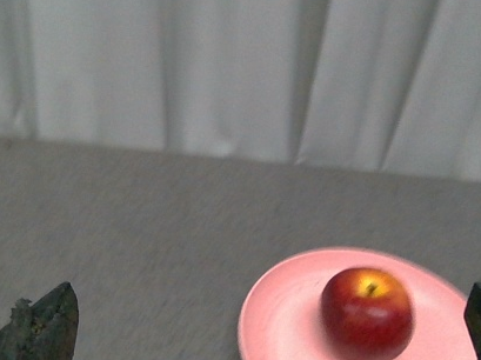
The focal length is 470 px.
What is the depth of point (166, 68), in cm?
66.5
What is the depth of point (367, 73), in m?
0.626
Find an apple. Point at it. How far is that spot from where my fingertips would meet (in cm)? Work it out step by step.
Where the fingertips would meet: pixel (270, 286), depth ≈ 10.2 cm
Apple: pixel (366, 302), depth ≈ 37.8 cm
Forward = object depth − fingertip depth = 37.8 − 10.2 = 27.6 cm
Right of the fingertips ≈ 10.6 cm
Down from the fingertips ≈ 6.3 cm
Straight-line distance = √(forward² + right² + down²) = √(27.6² + 10.6² + 6.3²) = 30.2 cm
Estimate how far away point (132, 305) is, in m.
0.464
